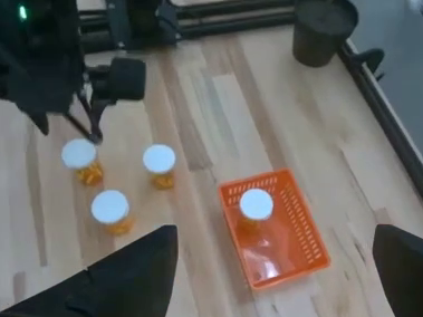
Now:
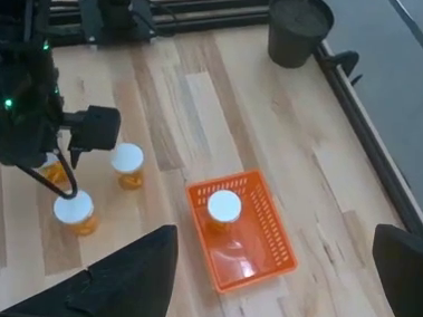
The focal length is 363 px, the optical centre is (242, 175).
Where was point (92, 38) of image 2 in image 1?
[121, 44]
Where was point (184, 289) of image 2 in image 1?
[217, 287]
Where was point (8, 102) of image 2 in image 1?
moved
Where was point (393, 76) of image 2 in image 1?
[415, 73]
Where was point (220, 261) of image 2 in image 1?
[252, 259]
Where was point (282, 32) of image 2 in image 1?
[307, 32]
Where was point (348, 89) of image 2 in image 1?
[375, 87]
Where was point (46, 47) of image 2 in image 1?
moved
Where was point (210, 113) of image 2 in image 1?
[237, 113]
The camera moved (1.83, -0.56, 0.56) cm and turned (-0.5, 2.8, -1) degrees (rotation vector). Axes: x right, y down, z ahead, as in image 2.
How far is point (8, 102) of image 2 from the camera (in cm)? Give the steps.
In image 1: it moved, so can't triangulate
Depth ≈ 31.0 cm
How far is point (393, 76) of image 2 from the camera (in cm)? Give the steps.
In image 1: (415, 73)
Lens distortion: small
With the camera's turn undone = (415, 73) rotated by (0.5, -2.8, 1) degrees = (396, 75)
Disparity in x = 396 - 393 = 3 px, too small to triangulate
Depth ≈ 202.7 cm
